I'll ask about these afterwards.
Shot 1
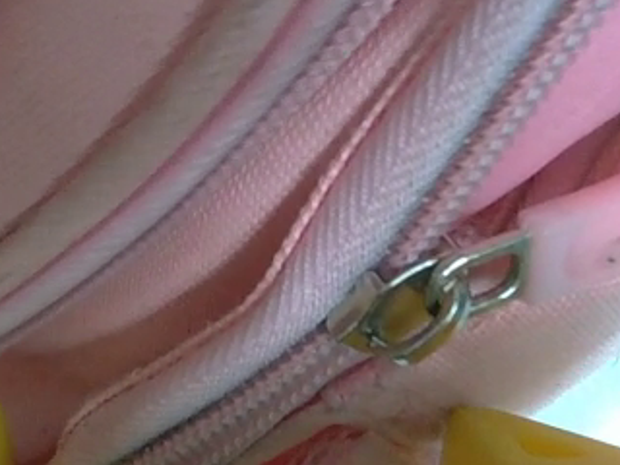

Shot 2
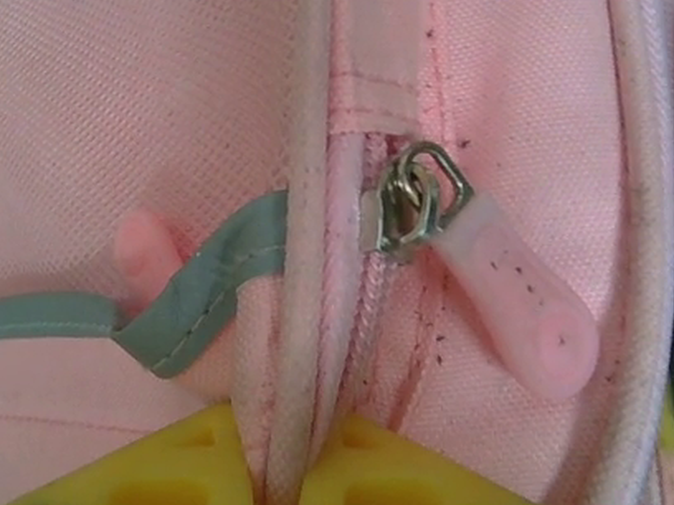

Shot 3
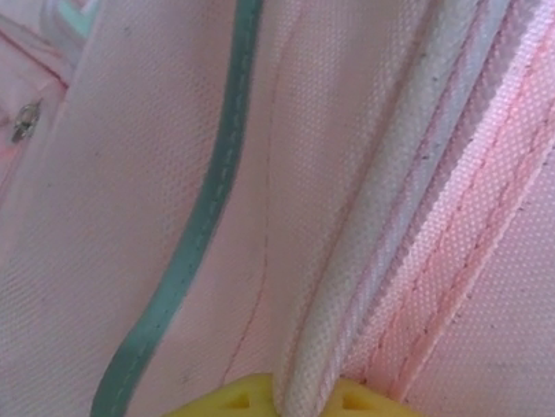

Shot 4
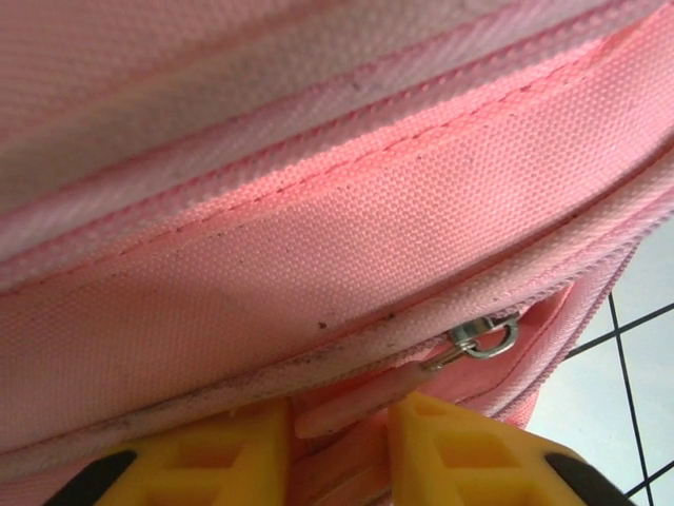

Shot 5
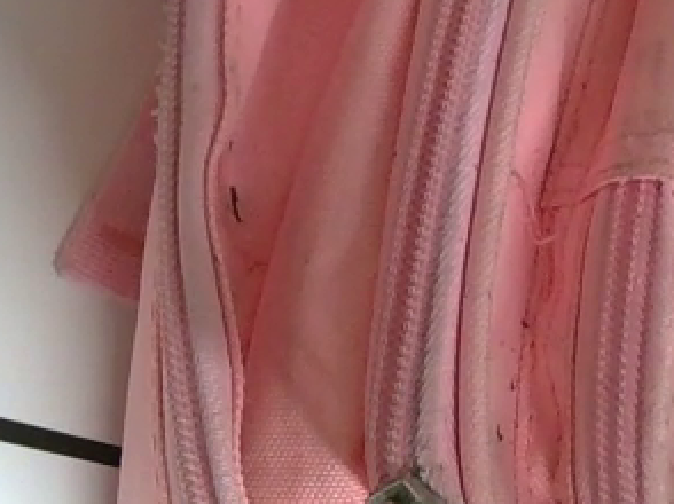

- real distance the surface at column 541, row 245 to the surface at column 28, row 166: 4 inches
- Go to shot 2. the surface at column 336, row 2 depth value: 3 inches
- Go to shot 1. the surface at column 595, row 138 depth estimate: 4 inches
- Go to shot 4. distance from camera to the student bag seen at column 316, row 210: 2 inches
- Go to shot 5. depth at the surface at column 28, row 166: 6 inches
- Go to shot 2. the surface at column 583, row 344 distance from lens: 4 inches
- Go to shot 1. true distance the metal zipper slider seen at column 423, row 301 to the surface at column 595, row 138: 1 inch
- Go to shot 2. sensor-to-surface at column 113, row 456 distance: 3 inches
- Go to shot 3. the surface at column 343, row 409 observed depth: 3 inches
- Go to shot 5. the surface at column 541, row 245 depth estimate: 5 inches
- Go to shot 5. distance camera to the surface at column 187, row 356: 5 inches
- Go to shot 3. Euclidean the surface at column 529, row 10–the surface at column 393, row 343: 2 inches
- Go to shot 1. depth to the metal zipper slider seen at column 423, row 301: 3 inches
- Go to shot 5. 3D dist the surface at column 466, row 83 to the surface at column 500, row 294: 1 inch
